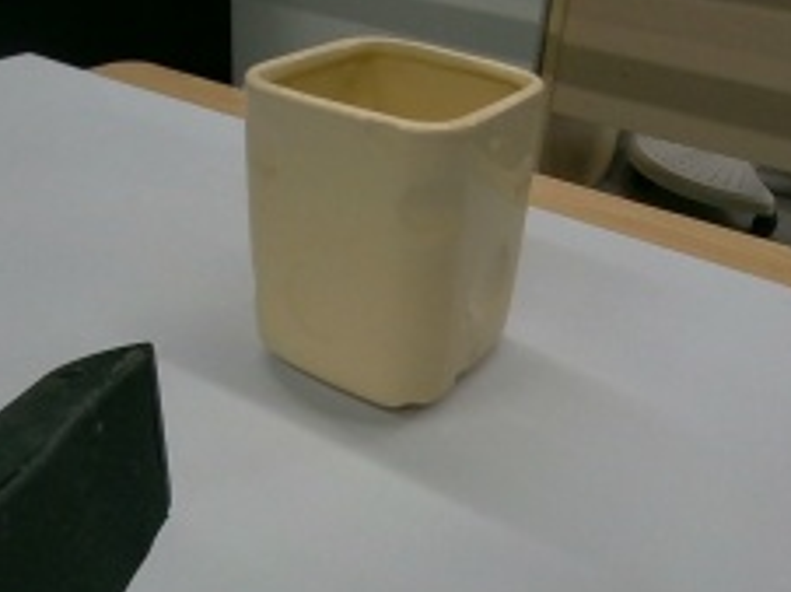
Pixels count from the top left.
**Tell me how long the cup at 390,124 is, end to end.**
about 13.7 centimetres

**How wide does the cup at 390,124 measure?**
about 9.4 centimetres

